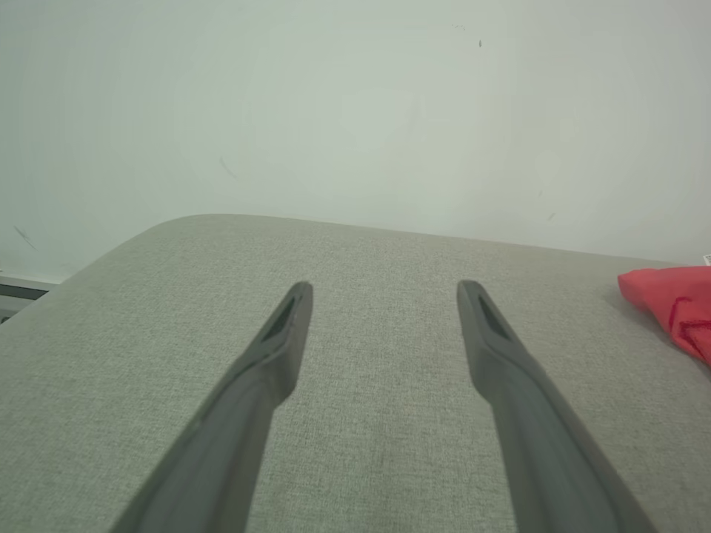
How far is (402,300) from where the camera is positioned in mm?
323

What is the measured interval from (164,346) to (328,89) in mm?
473

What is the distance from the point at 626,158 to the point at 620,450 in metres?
0.549

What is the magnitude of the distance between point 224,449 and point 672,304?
1.196ft

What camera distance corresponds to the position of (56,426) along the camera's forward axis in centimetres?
21.4

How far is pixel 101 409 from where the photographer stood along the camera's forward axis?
22.5 centimetres

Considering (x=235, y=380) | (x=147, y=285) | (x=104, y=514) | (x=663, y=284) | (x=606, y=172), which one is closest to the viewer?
(x=235, y=380)

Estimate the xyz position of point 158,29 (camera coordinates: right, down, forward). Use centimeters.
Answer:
(-30.7, -36.9, 57.9)

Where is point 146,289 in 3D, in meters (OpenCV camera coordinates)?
(-0.193, 0.021, 0.342)

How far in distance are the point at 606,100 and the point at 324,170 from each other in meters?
0.466

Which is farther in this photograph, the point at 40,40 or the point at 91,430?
the point at 40,40

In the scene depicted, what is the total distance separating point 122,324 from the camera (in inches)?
11.63

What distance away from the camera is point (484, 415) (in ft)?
0.731

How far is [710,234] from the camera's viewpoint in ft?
1.956

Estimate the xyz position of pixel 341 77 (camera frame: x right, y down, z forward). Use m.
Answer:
(-0.021, -0.296, 0.573)

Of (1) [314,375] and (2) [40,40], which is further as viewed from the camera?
(2) [40,40]

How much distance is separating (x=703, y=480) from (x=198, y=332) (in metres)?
0.354

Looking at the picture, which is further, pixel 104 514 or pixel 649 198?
pixel 649 198

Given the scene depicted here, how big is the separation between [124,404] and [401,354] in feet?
0.608

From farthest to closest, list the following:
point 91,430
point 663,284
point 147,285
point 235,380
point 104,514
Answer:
point 147,285 > point 663,284 > point 91,430 > point 104,514 > point 235,380

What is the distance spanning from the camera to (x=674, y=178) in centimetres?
56.8

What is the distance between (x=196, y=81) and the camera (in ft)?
1.982

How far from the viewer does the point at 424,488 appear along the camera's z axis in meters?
0.187
